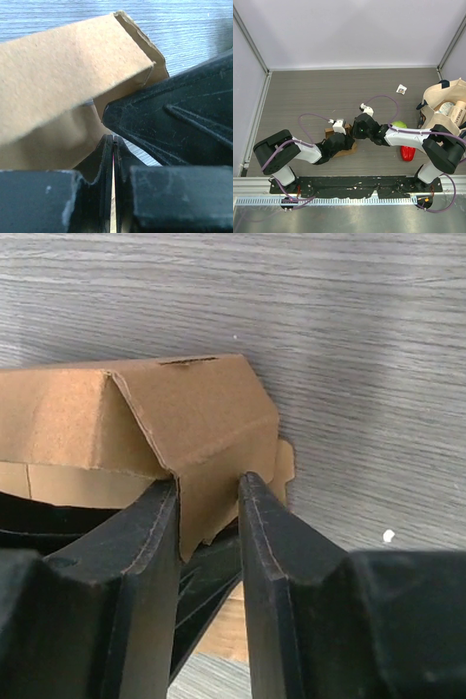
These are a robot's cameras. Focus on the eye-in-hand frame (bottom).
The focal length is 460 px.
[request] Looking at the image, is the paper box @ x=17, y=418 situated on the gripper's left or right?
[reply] Left
